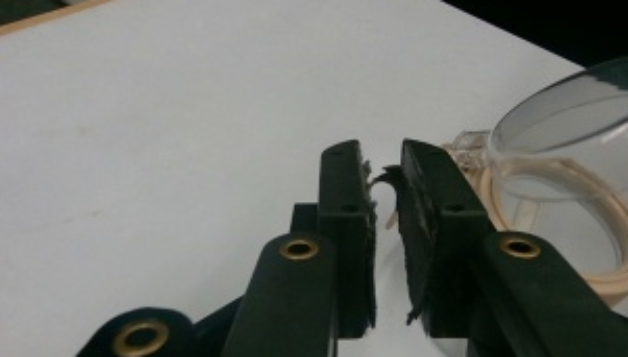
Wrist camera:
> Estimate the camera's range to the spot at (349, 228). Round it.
3 inches.
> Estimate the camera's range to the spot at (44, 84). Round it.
13 inches.
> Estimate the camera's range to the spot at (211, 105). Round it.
13 inches.
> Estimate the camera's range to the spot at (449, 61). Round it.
18 inches.
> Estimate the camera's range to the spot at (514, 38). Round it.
20 inches.
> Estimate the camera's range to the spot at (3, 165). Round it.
11 inches.
